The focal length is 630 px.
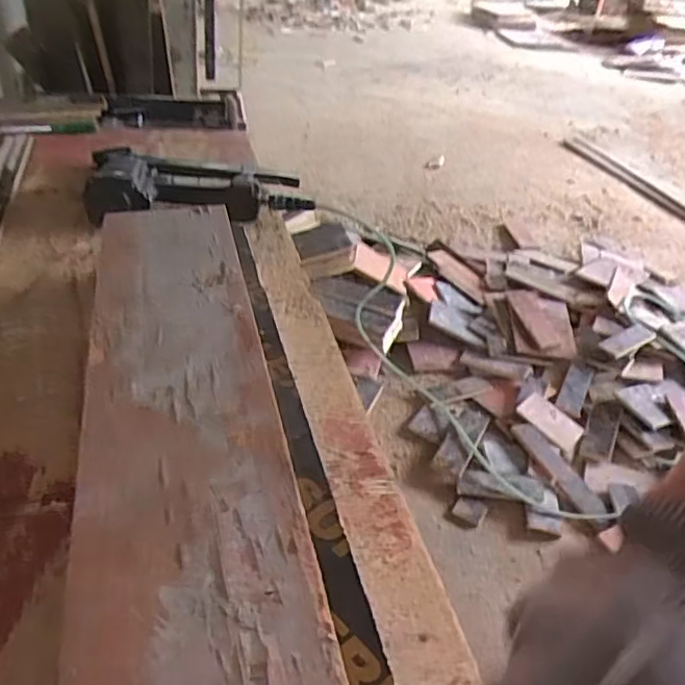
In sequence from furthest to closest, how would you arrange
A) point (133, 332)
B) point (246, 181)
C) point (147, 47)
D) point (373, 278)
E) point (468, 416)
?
point (373, 278) > point (468, 416) > point (147, 47) > point (246, 181) > point (133, 332)

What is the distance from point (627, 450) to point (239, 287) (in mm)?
1261

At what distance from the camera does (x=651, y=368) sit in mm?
1792

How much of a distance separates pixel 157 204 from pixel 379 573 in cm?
65.5

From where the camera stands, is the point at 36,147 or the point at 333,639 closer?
the point at 333,639

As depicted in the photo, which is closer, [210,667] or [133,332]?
[210,667]

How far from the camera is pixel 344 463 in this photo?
60.3 cm

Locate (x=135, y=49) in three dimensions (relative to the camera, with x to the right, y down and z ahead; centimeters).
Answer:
(-41.4, -58.8, 126.9)

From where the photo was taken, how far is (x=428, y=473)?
4.769 ft

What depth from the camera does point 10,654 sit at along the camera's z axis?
1.390 ft

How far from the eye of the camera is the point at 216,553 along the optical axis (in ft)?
1.311

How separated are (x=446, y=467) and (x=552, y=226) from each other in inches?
60.88

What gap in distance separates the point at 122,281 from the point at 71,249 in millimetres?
258

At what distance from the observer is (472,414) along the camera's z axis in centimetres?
161.5

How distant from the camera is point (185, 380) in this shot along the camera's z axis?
536 mm

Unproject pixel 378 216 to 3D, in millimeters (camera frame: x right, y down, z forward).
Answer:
(143, -504, 2519)

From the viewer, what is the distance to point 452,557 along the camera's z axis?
4.234 feet

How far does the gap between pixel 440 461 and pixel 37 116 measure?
1.114m

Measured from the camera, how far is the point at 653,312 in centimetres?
203.4

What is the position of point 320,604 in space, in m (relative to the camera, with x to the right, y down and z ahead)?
(-0.013, 0.156, 0.378)

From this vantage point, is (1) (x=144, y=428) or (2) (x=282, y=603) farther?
(1) (x=144, y=428)

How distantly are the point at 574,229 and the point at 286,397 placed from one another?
2343 mm

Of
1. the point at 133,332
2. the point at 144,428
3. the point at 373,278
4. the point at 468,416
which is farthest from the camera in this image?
the point at 373,278
